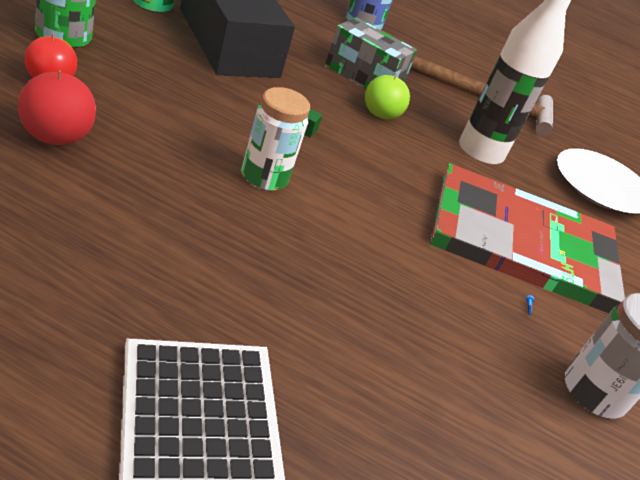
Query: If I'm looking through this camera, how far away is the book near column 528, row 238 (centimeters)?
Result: Around 94.6 cm.
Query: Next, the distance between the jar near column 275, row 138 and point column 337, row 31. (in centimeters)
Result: Around 38.7 cm.
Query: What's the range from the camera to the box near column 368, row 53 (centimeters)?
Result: Around 115.0 cm.
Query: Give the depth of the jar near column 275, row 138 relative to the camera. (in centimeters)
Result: Around 84.8 cm.
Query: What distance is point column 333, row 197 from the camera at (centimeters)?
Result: Around 93.2 cm.
